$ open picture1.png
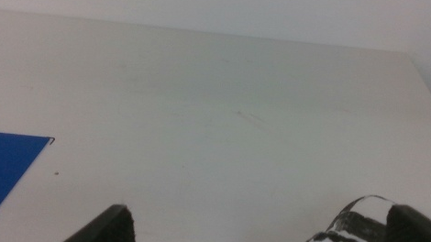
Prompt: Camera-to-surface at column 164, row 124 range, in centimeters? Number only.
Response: 42.8

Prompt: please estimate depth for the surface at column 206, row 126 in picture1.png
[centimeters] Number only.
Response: 42.9

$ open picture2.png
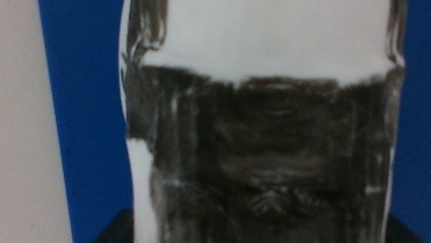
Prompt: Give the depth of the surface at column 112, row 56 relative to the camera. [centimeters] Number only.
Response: 13.1

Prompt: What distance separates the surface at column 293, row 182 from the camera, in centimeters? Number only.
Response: 7.6

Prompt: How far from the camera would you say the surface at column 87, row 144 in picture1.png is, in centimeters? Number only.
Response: 39.5

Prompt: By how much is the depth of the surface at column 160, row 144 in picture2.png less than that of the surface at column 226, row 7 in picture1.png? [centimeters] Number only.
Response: 53.0

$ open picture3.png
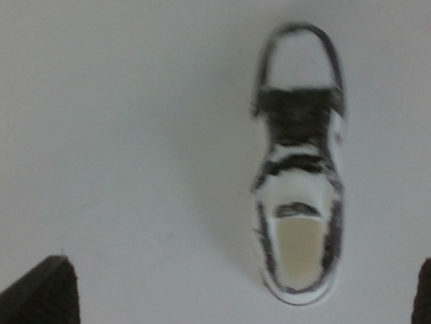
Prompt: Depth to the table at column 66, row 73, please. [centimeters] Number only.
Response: 38.5

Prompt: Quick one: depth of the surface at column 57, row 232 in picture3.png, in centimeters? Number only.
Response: 36.9

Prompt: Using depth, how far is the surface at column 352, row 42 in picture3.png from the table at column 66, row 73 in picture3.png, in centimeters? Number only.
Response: 19.4

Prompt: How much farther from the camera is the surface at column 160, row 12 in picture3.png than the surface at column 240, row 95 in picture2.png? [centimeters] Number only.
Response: 30.6

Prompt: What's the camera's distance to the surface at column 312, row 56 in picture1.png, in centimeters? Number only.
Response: 60.0

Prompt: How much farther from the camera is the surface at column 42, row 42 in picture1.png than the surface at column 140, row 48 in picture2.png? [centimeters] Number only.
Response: 52.2

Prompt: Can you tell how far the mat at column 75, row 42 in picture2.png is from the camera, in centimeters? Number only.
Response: 12.9

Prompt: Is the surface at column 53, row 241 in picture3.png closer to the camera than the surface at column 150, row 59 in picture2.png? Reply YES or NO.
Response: NO.

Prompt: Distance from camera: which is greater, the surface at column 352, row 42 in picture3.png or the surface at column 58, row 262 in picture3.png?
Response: surface at column 352, row 42 in picture3.png

